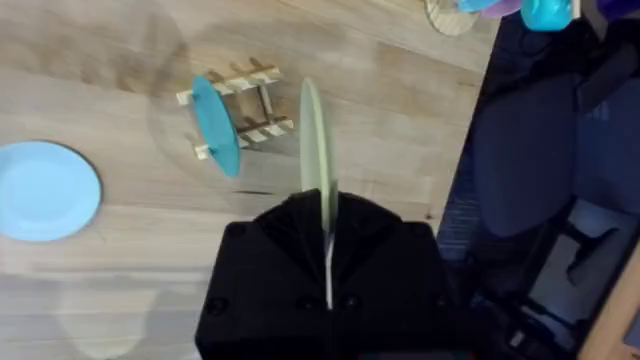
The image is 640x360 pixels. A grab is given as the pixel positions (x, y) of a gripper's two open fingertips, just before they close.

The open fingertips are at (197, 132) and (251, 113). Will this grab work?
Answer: Yes

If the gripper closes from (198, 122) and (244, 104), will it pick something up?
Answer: Yes

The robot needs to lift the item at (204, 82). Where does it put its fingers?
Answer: [[198, 130], [252, 120]]

